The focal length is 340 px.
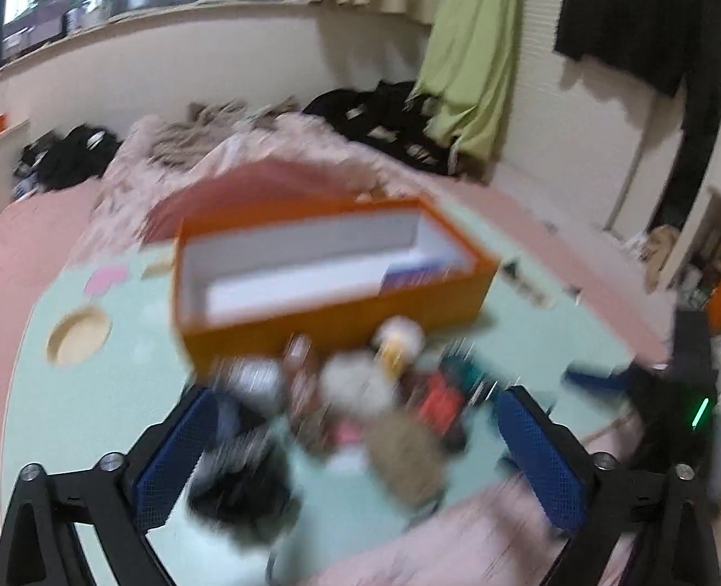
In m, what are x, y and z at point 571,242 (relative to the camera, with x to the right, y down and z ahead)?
(0.666, -0.158, 0.915)

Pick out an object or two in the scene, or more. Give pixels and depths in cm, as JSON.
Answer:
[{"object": "orange box", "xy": [330, 276], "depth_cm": 33.0}]

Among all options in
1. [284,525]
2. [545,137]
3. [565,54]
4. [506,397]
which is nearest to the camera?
[506,397]

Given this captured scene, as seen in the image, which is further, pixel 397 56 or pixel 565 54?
pixel 397 56

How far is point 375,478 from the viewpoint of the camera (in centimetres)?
18.8

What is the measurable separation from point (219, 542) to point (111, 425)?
11.7 cm

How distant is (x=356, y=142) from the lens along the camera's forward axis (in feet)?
3.893

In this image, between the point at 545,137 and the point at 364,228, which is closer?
the point at 364,228

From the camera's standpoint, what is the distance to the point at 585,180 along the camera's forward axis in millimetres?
820

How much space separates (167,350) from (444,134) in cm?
115.2

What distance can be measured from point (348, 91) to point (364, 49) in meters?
0.221

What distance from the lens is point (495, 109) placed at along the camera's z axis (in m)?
0.966

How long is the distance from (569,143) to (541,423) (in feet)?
3.567

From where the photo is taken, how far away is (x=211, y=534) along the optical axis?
146 millimetres

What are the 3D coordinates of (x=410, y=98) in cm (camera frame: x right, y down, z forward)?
(19.0, -73.0, 111.6)

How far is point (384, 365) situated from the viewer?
0.220 meters

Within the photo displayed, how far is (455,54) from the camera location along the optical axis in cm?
90.8

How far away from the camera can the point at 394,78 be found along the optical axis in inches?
52.87
